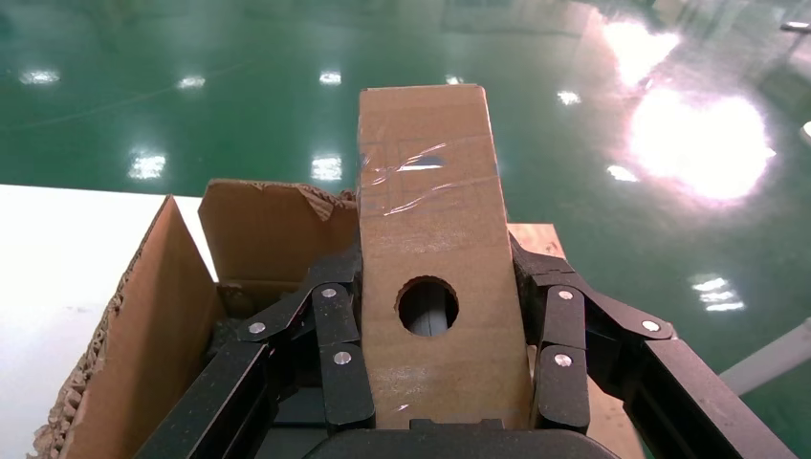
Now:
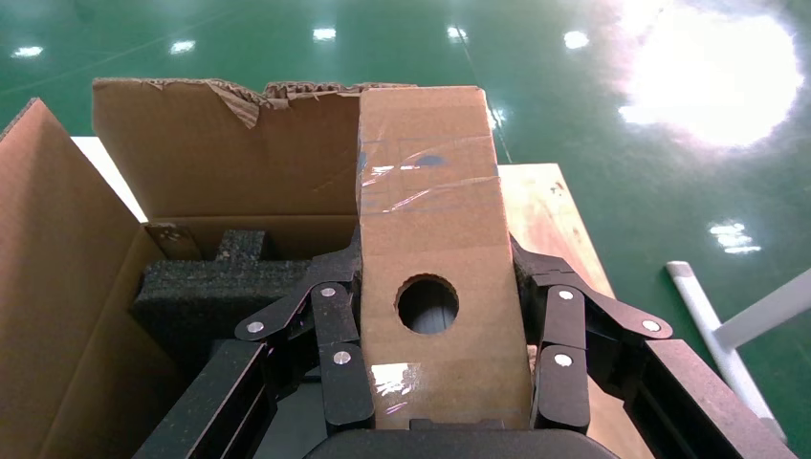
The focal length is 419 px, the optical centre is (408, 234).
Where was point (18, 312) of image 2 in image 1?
[147, 363]
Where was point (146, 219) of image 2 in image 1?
[218, 280]
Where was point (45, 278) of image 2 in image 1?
[161, 335]
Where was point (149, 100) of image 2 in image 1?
[249, 197]
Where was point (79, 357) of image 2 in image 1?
[172, 399]
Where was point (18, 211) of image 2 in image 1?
[154, 284]
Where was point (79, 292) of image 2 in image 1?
[177, 345]
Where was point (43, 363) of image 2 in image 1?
[154, 404]
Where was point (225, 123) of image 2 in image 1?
[303, 215]
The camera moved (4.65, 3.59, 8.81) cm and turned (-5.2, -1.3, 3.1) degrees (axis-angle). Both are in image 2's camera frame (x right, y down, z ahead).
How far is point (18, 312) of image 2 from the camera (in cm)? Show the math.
Match in image 1: (147, 363)
Lens distortion: small
Corrected for the turn = (147, 363) rotated by (5.2, 1.3, -3.1) degrees = (172, 334)
Disparity in x = 172 − 18 = 154 px
Pixels from centre = 172 − 408 = -236 px
Depth = (focal length × move right − pixels from centre × move ahead) ÷ disparity = (419 × 4.65 − (-236) × 8.81) ÷ 154 = (1948.35 − (-2079.16)) ÷ 154 = 4027.51 ÷ 154 = 26.2 cm
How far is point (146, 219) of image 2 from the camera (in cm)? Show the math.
Match in image 1: (218, 280)
Lens distortion: small
Corrected for the turn = (218, 280) rotated by (5.2, 1.3, -3.1) degrees = (232, 251)
Disparity in x = 232 − 146 = 86 px
Pixels from centre = 232 − 408 = -176 px
Depth = (focal length × move right − pixels from centre × move ahead) ÷ disparity = (419 × 4.65 − (-176) × 8.81) ÷ 86 = (1948.35 − (-1550.56)) ÷ 86 = 3498.91 ÷ 86 = 40.7 cm
